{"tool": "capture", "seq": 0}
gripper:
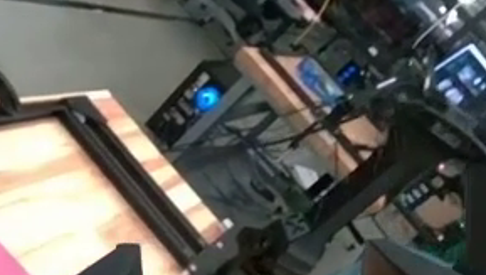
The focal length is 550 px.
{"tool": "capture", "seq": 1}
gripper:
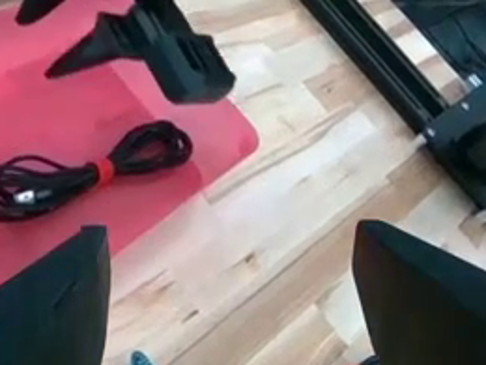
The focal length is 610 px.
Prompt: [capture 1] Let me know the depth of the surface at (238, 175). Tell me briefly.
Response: 54cm or so.

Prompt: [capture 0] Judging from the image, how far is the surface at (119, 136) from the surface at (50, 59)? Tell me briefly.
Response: Best guess: 200cm.

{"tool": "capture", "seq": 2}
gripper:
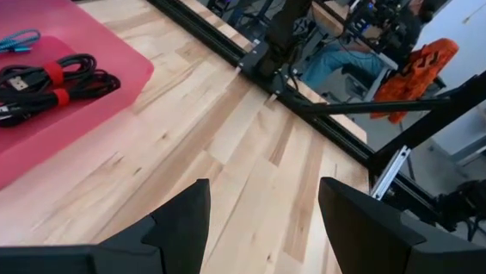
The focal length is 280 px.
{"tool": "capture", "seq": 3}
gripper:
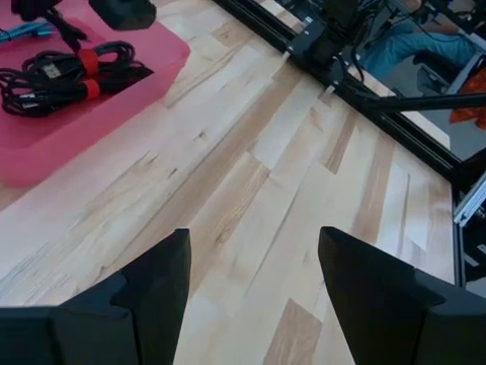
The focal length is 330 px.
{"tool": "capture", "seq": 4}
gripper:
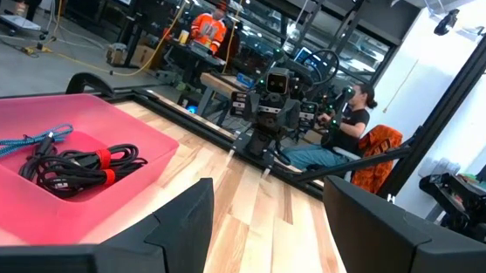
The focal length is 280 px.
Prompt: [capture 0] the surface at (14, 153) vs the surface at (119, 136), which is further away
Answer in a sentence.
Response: The surface at (119, 136) is more distant.

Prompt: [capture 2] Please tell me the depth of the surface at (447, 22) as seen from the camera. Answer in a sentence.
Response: The camera is 391cm from the surface at (447, 22).

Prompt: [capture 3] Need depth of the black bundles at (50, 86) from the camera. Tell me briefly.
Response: Roughly 32cm from the viewpoint.

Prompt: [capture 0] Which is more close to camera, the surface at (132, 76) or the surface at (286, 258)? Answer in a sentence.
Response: The surface at (286, 258) is closer.

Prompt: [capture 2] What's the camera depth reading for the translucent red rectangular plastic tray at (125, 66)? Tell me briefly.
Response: Roughly 42cm.

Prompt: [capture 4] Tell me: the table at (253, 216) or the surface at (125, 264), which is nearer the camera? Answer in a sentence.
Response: That's the surface at (125, 264).

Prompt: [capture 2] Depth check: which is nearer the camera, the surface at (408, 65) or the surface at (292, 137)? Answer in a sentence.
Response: Pretty sure it's the surface at (292, 137).

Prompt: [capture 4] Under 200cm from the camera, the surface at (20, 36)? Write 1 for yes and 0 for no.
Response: 0

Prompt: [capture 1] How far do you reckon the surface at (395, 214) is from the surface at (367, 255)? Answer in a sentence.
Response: It comes to 54cm.

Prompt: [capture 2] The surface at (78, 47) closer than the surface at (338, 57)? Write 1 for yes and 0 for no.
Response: 1

